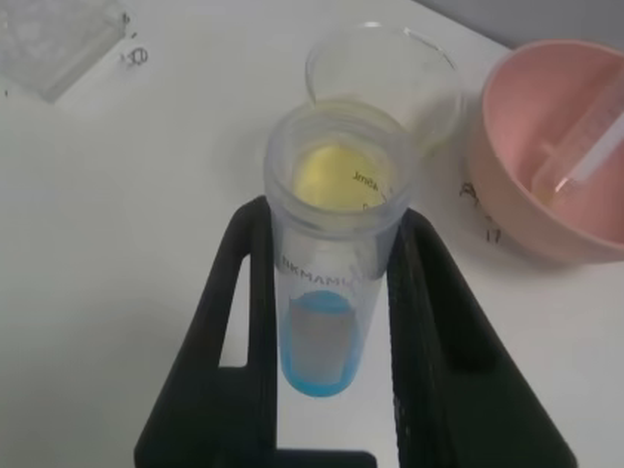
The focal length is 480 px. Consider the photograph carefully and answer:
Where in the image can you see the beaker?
[386,71]

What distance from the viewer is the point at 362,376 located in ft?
0.90

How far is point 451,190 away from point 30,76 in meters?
0.30

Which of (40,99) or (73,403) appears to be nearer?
(73,403)

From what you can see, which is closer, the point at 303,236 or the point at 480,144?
the point at 303,236

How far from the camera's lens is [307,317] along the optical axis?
0.13 m

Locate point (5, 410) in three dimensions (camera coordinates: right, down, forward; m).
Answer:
(-0.156, 0.090, 0.234)

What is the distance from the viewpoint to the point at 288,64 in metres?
0.37

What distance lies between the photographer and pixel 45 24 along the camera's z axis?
1.114 ft

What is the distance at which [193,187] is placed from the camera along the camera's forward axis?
307mm

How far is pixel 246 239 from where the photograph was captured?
11.1cm

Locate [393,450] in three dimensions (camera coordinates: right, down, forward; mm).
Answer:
(43, 117, 259)

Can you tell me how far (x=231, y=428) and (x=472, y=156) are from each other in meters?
0.27

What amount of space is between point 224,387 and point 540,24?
41.4 centimetres

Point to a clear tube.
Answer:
[599,128]

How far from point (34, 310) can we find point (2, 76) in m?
0.17

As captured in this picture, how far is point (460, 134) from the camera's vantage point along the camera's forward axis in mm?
364

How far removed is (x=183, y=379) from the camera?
76 millimetres
